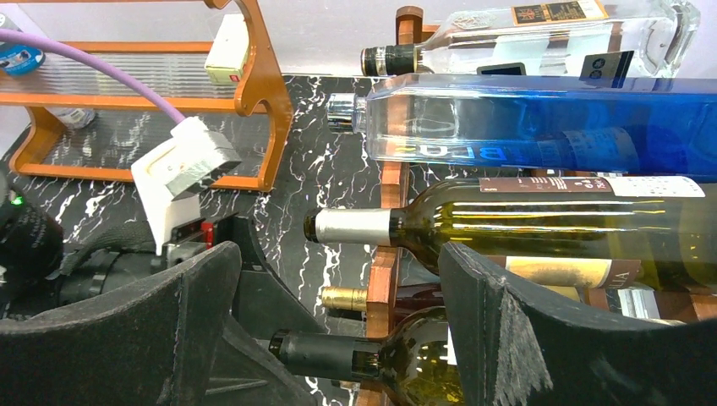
1. If a pan meant to centre the white label seen at (631, 186) went the wrong way, which edge of the view would the white label seen at (631, 186) drift toward, right or left?
Right.
2. Turn this picture through a half turn: is the gold-capped dark bottle seen at (613, 233) then on the left or right of it?
Left.
3. Would it be wrong to say the gripper is to the right of the gold-capped dark bottle seen at (613, 233) in the wrist camera image?
Yes.
